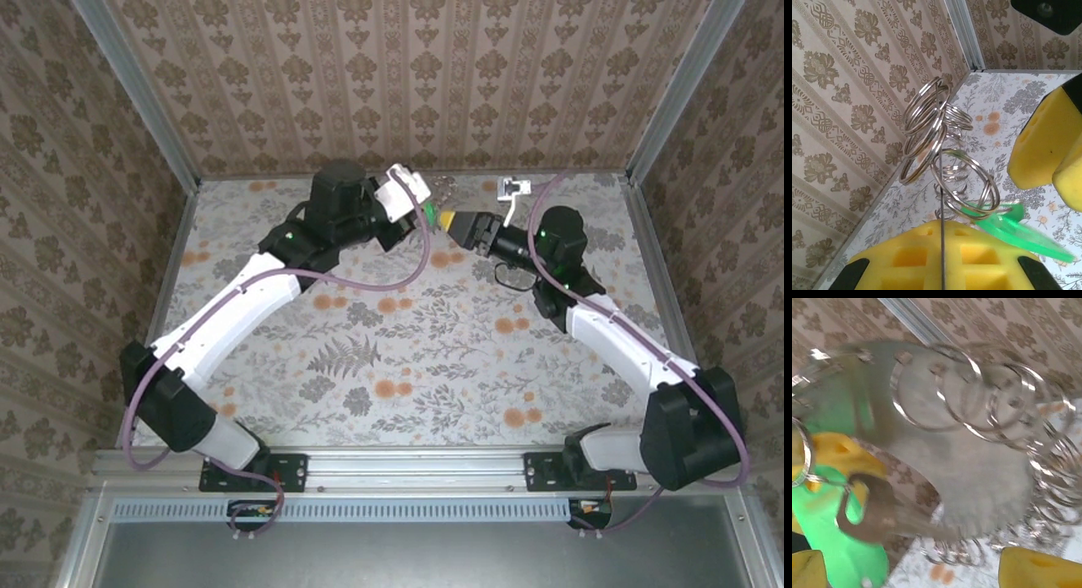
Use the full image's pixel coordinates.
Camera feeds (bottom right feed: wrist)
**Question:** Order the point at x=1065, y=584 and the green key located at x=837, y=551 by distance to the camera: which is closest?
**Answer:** Going with the point at x=1065, y=584.

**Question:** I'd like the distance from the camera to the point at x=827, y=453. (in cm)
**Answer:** Around 12 cm.

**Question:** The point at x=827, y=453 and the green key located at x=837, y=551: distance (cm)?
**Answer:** approx 4 cm

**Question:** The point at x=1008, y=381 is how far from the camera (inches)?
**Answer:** The depth is 4 in.

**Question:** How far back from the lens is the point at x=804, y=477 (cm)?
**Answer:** Depth: 11 cm.

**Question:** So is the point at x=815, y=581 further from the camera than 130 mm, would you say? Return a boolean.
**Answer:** false

